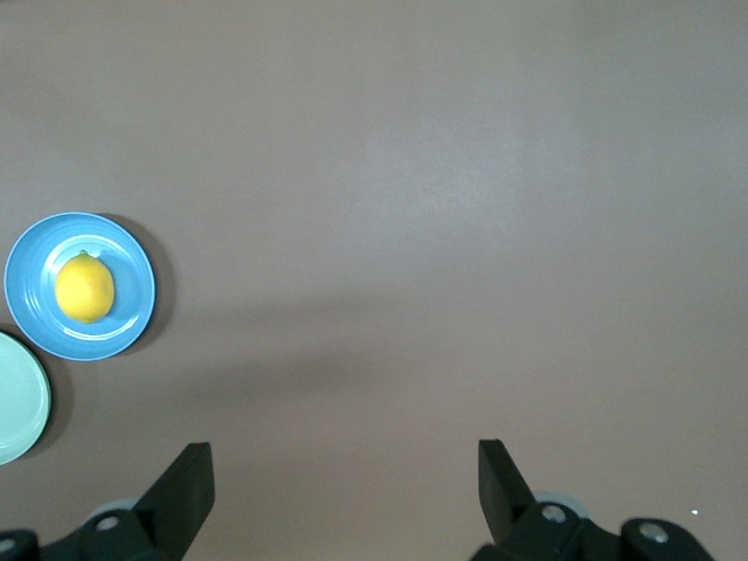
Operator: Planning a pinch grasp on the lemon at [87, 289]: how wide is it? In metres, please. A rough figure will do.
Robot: 0.08 m wide.
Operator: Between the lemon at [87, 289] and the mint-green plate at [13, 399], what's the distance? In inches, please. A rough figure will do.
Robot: About 9 in.
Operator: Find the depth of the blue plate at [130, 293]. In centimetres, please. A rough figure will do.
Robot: 60 cm or so.
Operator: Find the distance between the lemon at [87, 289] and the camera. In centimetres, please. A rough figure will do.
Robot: It's about 55 cm away.
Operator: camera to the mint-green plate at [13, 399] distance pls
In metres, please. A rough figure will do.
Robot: 0.62 m, roughly.
